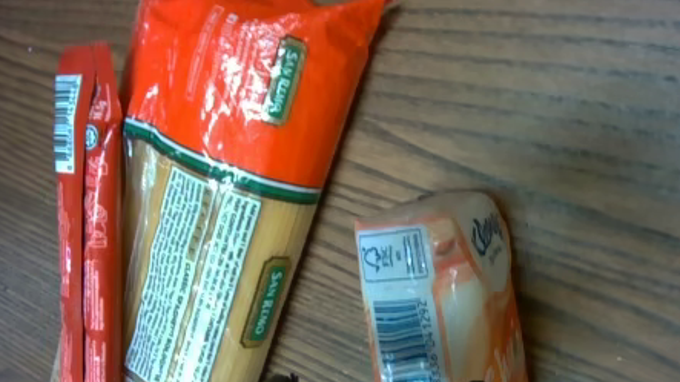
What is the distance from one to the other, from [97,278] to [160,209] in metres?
0.03

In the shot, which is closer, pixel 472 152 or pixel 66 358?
pixel 472 152

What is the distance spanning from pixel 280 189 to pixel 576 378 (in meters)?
0.10

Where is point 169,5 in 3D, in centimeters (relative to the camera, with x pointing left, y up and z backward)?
(5.1, 5.6, -15.7)

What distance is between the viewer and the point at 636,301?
13.1 cm

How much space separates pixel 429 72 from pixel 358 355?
9.7 centimetres

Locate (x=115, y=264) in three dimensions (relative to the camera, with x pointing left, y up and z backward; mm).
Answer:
(73, -24, -167)

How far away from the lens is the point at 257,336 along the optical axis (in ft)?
0.55

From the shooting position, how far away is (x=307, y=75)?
0.15m

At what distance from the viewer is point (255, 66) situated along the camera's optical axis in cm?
14.6

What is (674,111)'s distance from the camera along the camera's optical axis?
127 mm

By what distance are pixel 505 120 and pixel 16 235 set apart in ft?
0.77

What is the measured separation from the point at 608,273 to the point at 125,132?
153mm

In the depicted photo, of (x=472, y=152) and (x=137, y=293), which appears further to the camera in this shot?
(x=137, y=293)

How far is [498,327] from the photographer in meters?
0.11

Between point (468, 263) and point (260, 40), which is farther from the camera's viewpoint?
point (260, 40)

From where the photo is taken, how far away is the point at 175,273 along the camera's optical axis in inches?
6.37

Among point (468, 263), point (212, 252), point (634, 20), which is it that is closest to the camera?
point (468, 263)

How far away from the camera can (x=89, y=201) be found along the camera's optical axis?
0.541ft

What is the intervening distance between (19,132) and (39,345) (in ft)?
0.34

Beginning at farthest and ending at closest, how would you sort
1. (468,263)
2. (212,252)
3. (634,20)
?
(212,252) → (634,20) → (468,263)

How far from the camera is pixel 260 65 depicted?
0.15 meters

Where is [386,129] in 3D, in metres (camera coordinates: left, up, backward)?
(-0.015, 0.020, -0.164)
